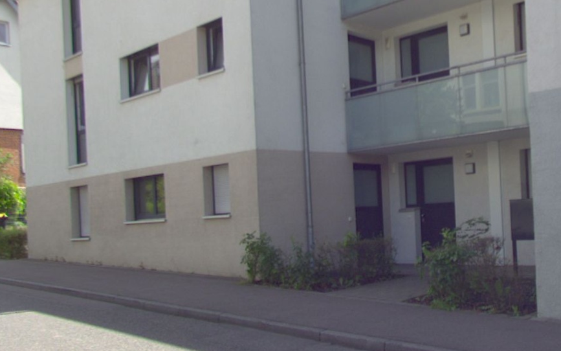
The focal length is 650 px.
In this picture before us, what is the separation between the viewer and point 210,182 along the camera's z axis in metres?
13.8

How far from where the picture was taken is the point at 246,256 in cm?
1242

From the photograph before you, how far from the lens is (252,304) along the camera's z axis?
9.47 m

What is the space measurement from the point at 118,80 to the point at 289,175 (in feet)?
19.1

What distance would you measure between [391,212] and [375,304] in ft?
19.9

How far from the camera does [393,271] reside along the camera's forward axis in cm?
1164

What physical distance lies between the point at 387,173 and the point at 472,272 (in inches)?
266

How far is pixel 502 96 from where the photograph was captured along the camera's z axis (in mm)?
11003

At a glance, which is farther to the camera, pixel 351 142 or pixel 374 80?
pixel 374 80

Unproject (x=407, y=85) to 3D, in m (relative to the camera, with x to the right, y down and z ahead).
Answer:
(2.89, -1.99, 14.47)

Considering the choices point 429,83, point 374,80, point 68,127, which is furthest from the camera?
point 68,127

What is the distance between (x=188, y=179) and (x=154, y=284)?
8.31 ft

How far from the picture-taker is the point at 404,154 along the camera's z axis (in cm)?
1449

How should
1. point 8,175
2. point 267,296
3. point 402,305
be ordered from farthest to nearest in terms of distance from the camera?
point 8,175, point 267,296, point 402,305

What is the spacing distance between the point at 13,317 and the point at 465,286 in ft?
21.9

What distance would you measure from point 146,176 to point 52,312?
5.82m

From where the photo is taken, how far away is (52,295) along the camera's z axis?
12.6 meters

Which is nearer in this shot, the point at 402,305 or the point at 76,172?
the point at 402,305

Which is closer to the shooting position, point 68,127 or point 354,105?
point 354,105

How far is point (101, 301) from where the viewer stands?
1141 centimetres

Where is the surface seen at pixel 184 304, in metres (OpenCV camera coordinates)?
(-1.40, 1.87, 9.81)

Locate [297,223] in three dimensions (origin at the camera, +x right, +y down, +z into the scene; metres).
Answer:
(0.38, 0.93, 12.92)

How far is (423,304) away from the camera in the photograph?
8685 mm
